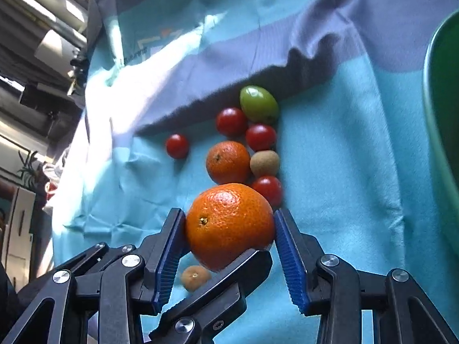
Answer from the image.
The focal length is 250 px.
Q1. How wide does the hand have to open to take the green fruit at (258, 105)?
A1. I'd estimate 3.8 cm.

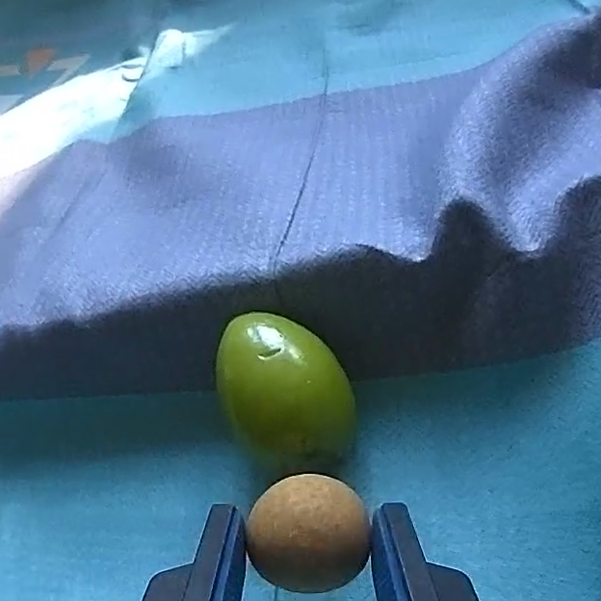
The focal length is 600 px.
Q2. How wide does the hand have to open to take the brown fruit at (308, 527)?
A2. I'd estimate 2.4 cm.

